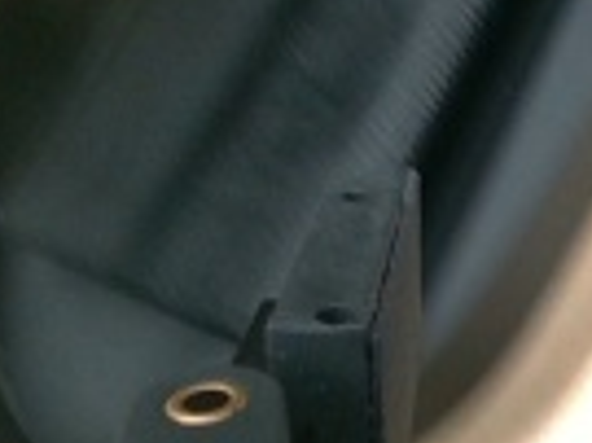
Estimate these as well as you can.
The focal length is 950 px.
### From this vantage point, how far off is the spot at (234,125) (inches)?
8.9 in

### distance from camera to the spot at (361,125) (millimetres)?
208 mm

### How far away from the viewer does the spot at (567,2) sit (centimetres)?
19.7 cm

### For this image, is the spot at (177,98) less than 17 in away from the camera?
yes

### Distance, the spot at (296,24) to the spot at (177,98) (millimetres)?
34 mm

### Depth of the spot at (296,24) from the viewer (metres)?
0.228 m

